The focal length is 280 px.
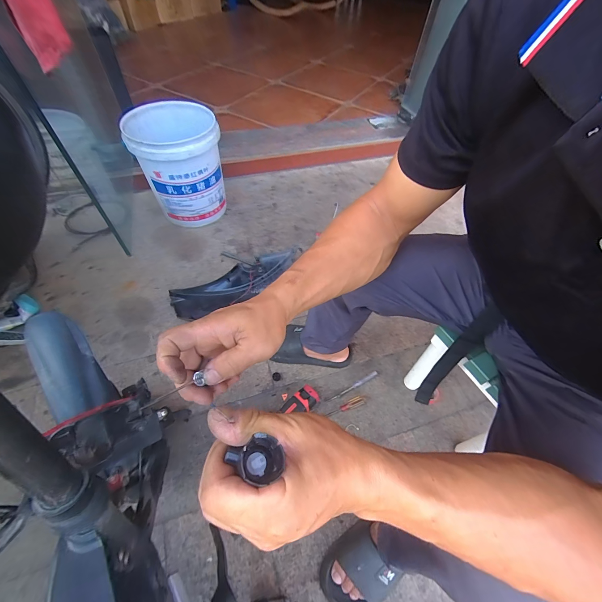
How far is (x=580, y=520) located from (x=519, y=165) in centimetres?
25.3

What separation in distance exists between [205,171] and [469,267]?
84.5cm

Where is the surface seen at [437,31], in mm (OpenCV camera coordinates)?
(569, -1124, 1178)

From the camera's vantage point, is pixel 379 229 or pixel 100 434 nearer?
pixel 100 434

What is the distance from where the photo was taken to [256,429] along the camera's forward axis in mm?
175

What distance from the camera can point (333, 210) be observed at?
3.902ft

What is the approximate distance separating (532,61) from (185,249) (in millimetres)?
1010

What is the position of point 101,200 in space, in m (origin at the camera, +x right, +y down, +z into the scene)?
(-0.771, -0.388, 1.094)

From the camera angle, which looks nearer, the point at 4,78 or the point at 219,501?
the point at 219,501

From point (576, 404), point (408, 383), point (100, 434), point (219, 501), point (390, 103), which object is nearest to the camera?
point (219, 501)

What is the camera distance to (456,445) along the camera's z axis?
663mm

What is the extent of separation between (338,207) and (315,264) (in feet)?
3.153

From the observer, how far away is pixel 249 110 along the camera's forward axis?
1386mm

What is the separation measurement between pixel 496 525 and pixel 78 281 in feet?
3.716

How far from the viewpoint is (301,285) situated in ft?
1.007

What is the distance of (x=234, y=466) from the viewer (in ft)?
0.557

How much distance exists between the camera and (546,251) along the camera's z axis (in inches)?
8.90

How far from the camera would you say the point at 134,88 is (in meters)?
1.351

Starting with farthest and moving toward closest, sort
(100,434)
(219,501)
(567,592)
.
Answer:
(100,434) > (567,592) > (219,501)

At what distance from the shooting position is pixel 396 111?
4.723 ft

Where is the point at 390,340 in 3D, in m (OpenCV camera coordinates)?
(0.272, 0.120, 0.856)

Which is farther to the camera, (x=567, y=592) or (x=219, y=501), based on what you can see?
(x=567, y=592)

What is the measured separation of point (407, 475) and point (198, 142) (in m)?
0.945
